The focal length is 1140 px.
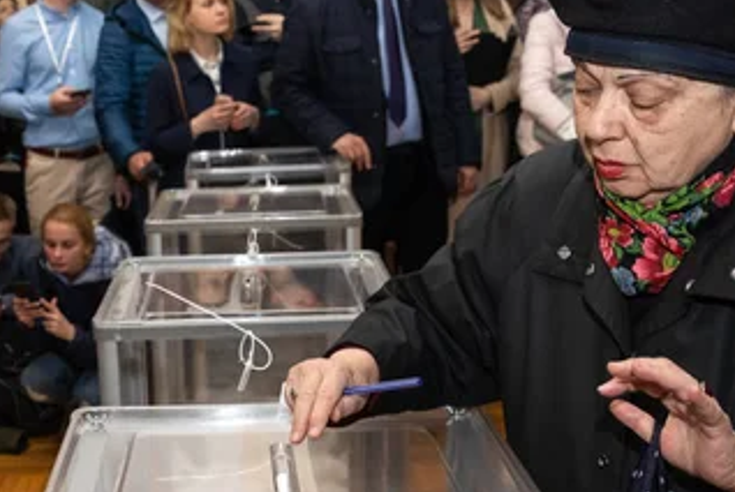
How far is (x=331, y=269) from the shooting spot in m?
1.89

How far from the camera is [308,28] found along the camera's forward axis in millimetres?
3350

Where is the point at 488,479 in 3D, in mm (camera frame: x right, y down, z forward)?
(112, 216, 1050)

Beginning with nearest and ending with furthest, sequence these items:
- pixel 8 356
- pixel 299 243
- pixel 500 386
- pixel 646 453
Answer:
pixel 646 453 → pixel 500 386 → pixel 299 243 → pixel 8 356

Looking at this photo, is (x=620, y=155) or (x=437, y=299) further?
(x=437, y=299)

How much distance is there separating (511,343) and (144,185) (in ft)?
8.53

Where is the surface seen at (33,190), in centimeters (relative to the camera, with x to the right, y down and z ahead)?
(-112, -19, 384)

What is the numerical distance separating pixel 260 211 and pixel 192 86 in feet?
3.76

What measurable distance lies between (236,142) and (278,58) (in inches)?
11.9

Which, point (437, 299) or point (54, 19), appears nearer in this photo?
point (437, 299)

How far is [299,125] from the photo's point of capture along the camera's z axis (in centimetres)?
335

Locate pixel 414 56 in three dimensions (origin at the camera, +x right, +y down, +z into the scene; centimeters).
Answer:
(14, -57, 345)

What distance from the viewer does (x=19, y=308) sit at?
10.9 feet

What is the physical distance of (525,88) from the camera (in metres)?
3.48

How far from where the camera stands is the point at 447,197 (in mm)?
3662

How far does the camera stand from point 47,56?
3.78 m

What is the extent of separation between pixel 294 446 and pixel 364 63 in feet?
7.63

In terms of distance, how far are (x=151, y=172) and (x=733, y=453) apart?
2.70m

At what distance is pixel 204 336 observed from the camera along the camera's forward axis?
1577 millimetres

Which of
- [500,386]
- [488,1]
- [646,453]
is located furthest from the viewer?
[488,1]

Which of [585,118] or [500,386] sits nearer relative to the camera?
[585,118]

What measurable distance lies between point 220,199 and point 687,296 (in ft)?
5.32

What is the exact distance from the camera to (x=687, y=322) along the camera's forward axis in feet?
3.40
